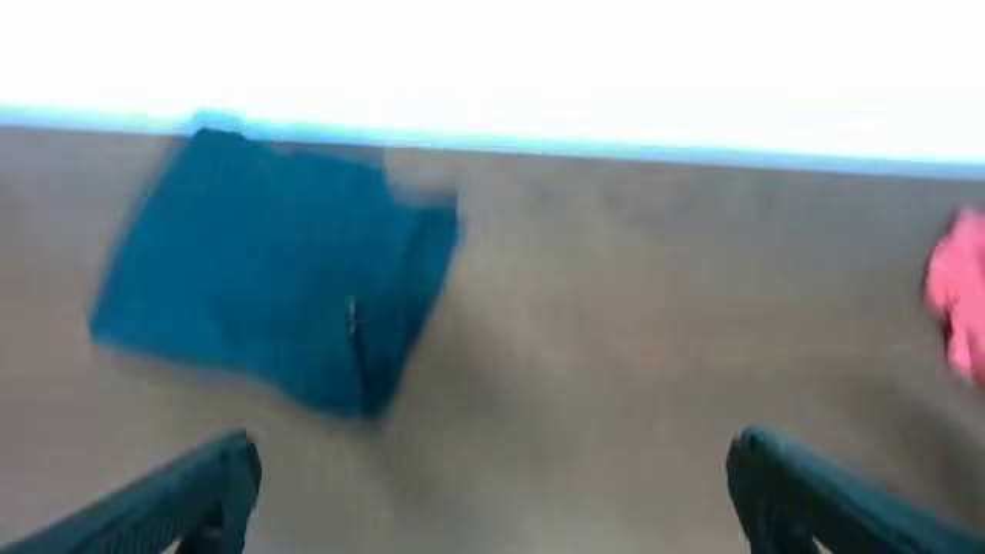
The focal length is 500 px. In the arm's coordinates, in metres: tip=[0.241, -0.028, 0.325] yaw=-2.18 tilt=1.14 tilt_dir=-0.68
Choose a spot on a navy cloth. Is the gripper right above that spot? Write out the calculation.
Navy cloth: at (274, 279)
Going straight down, the gripper lands: below the picture
Gap right in the picture ≈ -0.156 m
Gap up in the picture ≈ 0.247 m
Picture right, in the arm's axes = (cos(yaw), sin(yaw)) = (cos(-2.18), sin(-2.18)) = (-0.572, -0.820)
Picture up, in the arm's axes = (-sin(yaw), cos(yaw)) = (0.820, -0.572)
Move = gap right × picture right + gap up × picture up = -0.156 × (-0.572, -0.820) + 0.247 × (0.820, -0.572) = (0.292, -0.013) m
New position = tip + move = (0.241, -0.028) + (0.292, -0.013) = (0.533, -0.041) m
Length of the move = √(0.292² + (-0.013)²) = 0.292 m
Lined up (within 0.02 m)? 0.292 ≥ 0.02, so no
